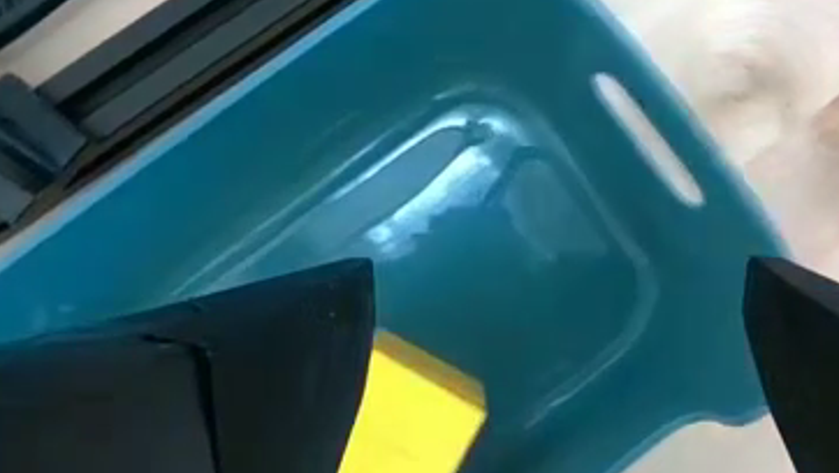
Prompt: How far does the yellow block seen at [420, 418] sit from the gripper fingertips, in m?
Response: 0.062

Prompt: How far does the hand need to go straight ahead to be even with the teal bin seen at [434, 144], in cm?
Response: 8.5

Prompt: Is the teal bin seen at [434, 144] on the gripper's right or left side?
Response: left

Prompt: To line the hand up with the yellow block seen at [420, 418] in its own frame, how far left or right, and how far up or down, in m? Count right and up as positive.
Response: (-0.025, -0.047)

